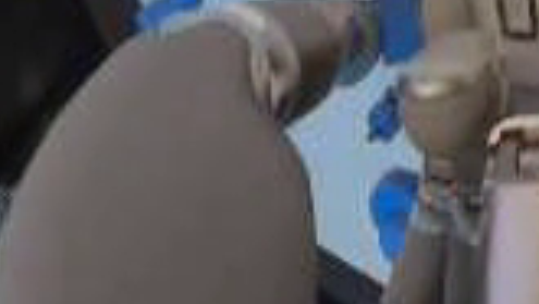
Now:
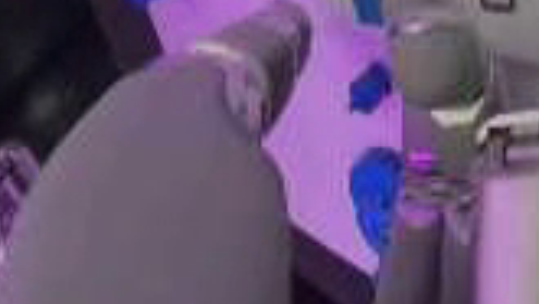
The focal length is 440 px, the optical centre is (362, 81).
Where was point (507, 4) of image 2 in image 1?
[529, 33]
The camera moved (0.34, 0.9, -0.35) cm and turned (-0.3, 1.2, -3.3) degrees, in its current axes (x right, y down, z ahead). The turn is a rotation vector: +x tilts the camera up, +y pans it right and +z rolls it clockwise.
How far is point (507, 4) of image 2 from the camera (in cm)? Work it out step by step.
Same point in image 1: (529, 33)
Lens distortion: too large to triangulate
Depth by eye ≈ 12.5 cm
